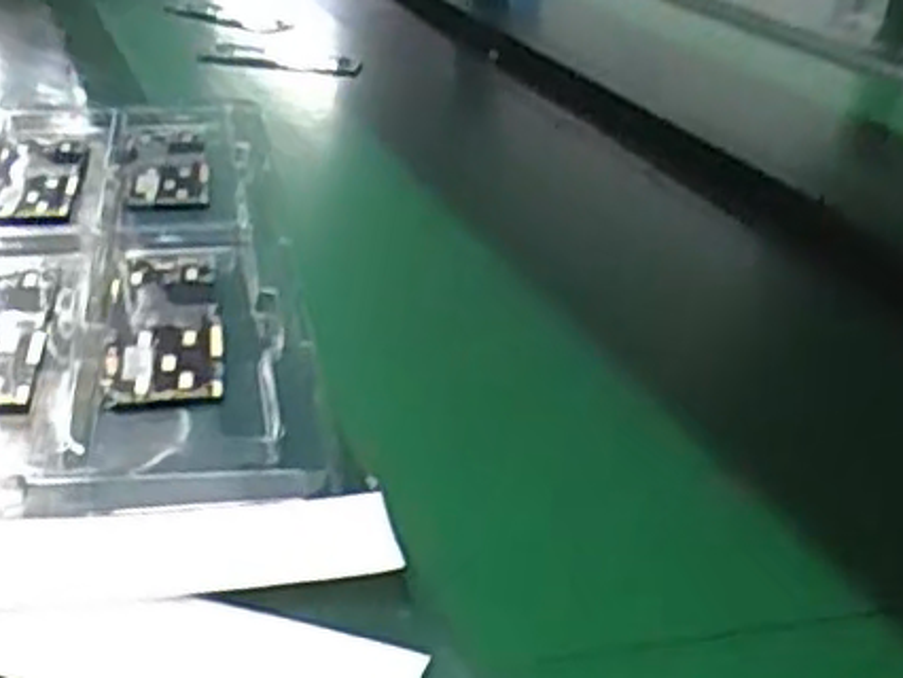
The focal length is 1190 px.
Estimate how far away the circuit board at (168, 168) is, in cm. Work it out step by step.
Edges: (128, 170), (210, 169)
Actual size: about 4.5 cm
Apparent size = sqrt((210 - 128)^2 + (170 - 169)^2) = 82 px
Depth = focal length * actual size / apparent size = 1190 * 4.5 / 82 = 65.3 cm
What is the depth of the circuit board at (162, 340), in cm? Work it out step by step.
Edges: (162, 256), (162, 404)
Actual size: about 6.0 cm
Apparent size = 404 - 256 = 148 px
Depth = focal length * actual size / apparent size = 1190 * 6.0 / 148 = 48.2 cm
